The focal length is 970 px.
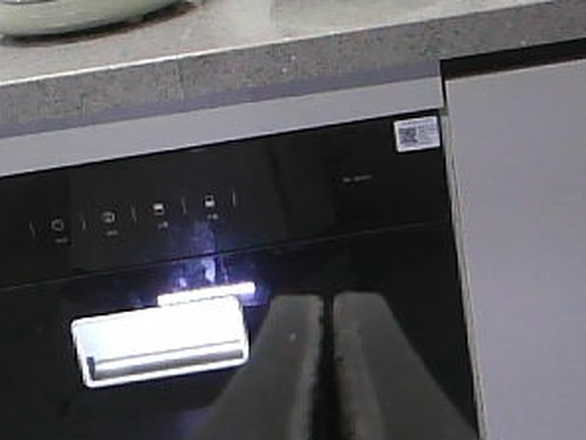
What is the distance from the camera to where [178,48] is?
0.872 meters

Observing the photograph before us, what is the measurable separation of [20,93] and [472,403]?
1.765ft

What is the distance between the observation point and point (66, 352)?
0.989m

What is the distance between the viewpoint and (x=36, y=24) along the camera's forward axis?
0.955 m

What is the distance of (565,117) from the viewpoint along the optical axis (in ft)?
2.879

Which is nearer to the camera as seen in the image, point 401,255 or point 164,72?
point 164,72

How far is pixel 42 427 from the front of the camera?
40.39 inches

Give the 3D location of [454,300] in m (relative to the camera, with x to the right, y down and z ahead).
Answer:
(0.159, 0.079, 0.967)

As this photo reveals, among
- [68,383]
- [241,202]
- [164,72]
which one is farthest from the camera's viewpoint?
[68,383]

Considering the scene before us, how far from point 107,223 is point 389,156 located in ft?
0.892

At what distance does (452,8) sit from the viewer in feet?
2.783

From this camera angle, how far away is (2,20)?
0.966 metres

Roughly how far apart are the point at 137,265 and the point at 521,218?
36.9 cm

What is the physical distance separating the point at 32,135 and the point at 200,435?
83.8cm

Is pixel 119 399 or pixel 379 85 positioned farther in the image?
pixel 119 399

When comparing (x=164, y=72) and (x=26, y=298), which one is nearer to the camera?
(x=164, y=72)

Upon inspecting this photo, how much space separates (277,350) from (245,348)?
2.939 ft

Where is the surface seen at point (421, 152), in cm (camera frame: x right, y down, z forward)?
(11.9, -6.2, 90.1)

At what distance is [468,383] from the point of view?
3.302 ft

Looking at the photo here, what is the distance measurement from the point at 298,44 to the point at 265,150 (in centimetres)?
11.2

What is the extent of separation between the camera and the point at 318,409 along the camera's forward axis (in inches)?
3.74

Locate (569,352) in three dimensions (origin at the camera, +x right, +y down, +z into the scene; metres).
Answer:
(0.275, 0.131, 0.985)

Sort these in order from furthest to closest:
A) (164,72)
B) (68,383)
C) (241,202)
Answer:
(68,383), (241,202), (164,72)
